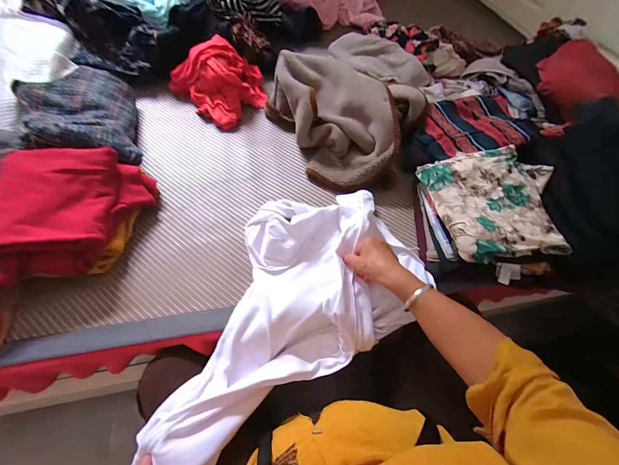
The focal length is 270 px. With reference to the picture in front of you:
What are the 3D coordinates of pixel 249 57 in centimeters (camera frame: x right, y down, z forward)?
(-18.4, -53.2, 82.2)

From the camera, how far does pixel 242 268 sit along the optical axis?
53.3cm

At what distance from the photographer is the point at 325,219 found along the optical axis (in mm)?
558

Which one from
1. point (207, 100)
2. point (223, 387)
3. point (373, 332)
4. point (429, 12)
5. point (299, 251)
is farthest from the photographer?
point (429, 12)

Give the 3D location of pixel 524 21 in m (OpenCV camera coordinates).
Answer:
(0.886, -0.867, 1.115)

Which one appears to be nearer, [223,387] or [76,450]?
[223,387]

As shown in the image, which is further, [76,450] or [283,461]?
[76,450]

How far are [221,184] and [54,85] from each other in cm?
41.6

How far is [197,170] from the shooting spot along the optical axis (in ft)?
2.216

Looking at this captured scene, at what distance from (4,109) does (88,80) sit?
179 millimetres

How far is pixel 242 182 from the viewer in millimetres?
660

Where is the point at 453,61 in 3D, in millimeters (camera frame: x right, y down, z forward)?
(487, -578, 917)

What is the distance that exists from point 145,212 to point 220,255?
0.187m

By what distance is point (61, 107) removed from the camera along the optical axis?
1.963ft

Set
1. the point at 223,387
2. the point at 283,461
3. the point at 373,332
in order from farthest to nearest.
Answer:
the point at 373,332, the point at 223,387, the point at 283,461

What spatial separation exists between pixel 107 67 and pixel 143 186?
43.1cm

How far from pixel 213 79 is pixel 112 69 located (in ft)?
0.956

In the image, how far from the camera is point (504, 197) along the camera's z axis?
52.2cm

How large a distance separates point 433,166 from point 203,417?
1.991 feet

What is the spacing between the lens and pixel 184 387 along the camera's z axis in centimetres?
42.7

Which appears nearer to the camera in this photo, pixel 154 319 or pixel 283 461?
pixel 283 461

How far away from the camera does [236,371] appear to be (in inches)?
17.68

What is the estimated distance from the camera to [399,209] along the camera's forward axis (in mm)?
645
